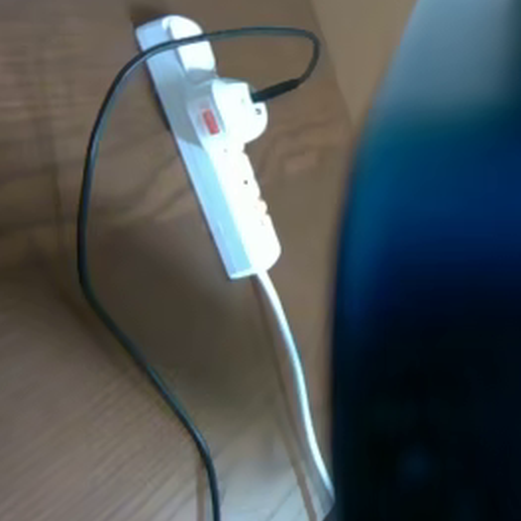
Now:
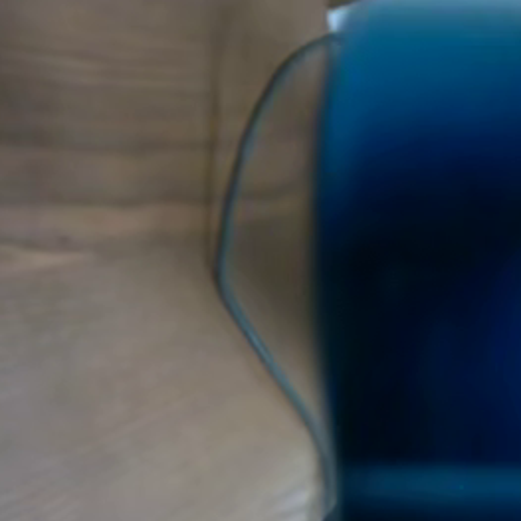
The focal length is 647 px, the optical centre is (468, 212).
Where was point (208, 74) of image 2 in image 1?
[39, 102]
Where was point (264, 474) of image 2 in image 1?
[176, 454]
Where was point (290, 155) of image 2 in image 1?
[129, 167]
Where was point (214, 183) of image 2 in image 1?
[69, 202]
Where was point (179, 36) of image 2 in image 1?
[3, 70]
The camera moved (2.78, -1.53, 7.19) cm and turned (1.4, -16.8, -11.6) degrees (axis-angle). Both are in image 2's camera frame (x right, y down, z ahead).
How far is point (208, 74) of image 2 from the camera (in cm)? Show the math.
Match in image 1: (39, 102)
Lens distortion: too large to triangulate
Estimated depth ≈ 35.5 cm
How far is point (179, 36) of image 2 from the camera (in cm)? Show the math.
Match in image 1: (3, 70)
Lens distortion: too large to triangulate
Estimated depth ≈ 33.8 cm
